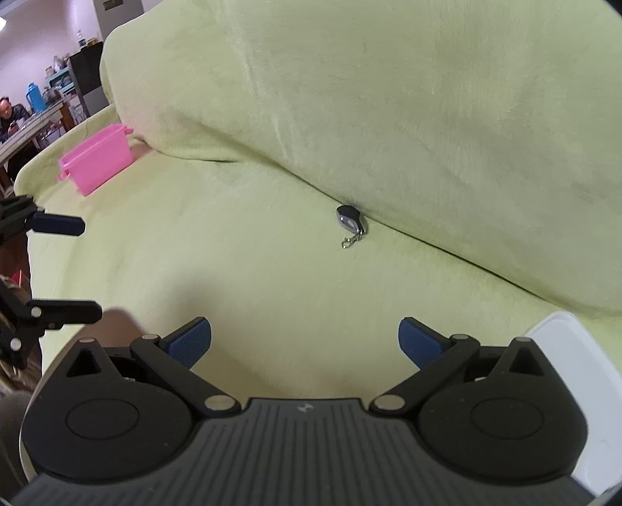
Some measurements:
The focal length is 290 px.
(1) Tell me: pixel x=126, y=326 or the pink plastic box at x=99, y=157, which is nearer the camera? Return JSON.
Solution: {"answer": "pixel x=126, y=326"}
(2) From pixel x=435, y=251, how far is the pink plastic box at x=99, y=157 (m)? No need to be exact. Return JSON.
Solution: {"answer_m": 0.84}
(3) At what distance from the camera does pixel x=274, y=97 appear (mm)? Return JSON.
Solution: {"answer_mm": 389}
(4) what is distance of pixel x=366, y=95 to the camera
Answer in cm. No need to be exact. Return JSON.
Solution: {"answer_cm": 28}
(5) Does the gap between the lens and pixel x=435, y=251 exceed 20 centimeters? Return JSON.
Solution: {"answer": true}
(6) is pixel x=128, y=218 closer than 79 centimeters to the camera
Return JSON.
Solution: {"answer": true}
